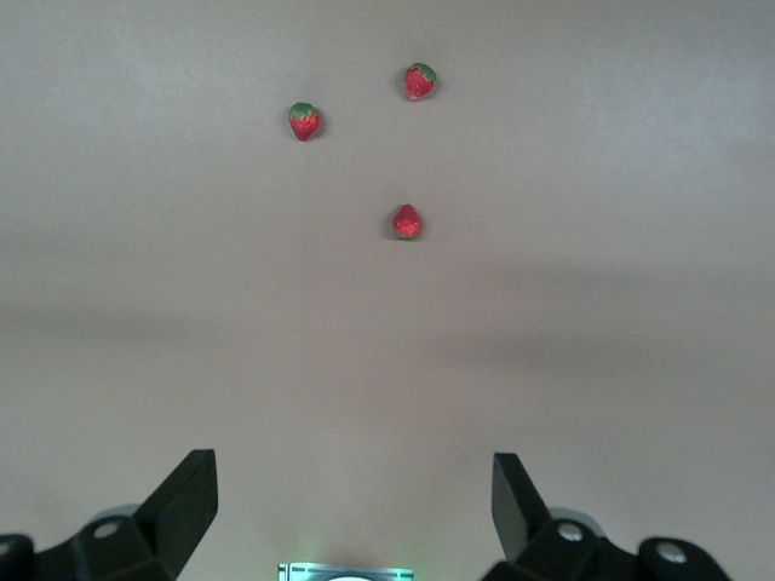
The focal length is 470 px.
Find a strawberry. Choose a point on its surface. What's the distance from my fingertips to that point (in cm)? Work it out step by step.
Where the fingertips would meet: at (359, 462), depth ≈ 16.4 cm
Strawberry: at (303, 115), depth ≈ 48.3 cm
Forward = object depth - fingertip depth = 48.3 - 16.4 = 31.9 cm
Right of the fingertips ≈ -7.9 cm
Down from the fingertips ≈ -24.3 cm
Distance = √(forward² + right² + down²) = √(31.9² + (-7.9)² + (-24.3)²) = 40.9 cm
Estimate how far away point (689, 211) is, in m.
0.537
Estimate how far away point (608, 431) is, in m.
0.619
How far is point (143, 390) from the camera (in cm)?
59.4
